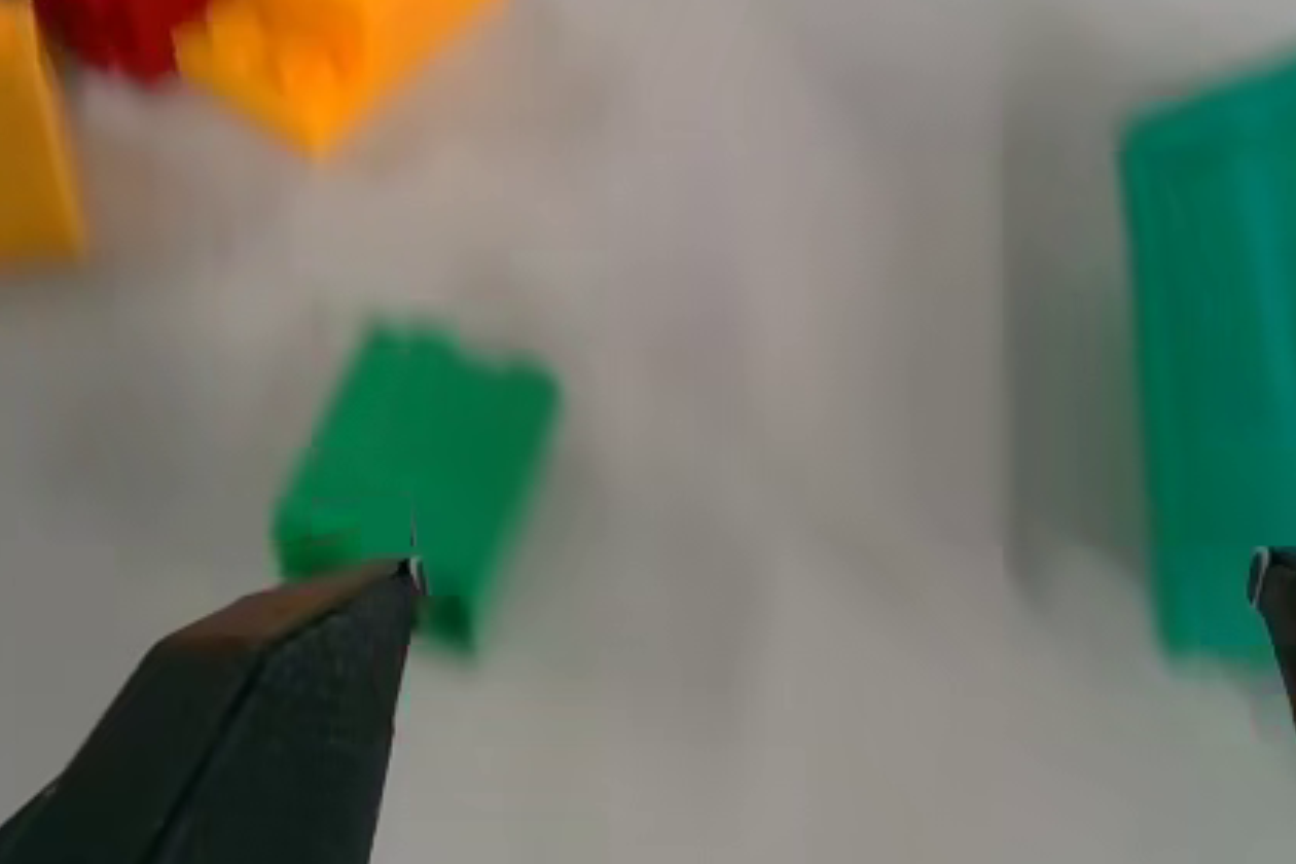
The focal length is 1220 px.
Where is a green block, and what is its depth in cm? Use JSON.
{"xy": [424, 458], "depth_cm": 18.5}
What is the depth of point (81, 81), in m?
0.227
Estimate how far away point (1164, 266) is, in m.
0.232
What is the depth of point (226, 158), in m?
0.228
